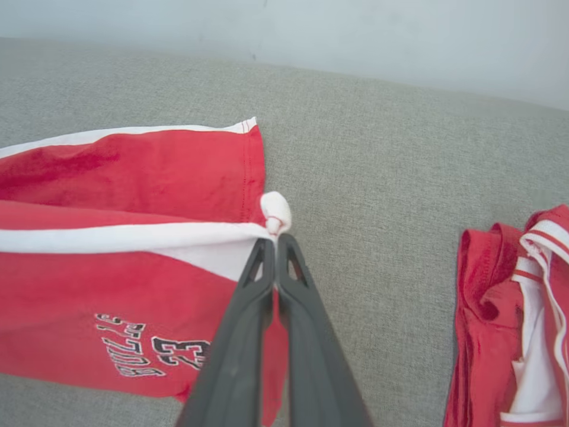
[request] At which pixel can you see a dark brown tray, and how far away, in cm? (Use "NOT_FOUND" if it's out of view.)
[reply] NOT_FOUND
[request] The spot at 444,279 is how far from the camera? (Unit: cm)
[reply] About 21.0 cm.
[request] Compute the norm of the vector from the folded red jersey at 559,331 to the spot at 41,177. (Unit: cm)
(Use "NOT_FOUND" if it's out of view.)
[reply] About 40.0 cm.
[request] Work out which of the spot at 524,142 and the spot at 331,190 is closer to the camera.
[reply] The spot at 331,190.
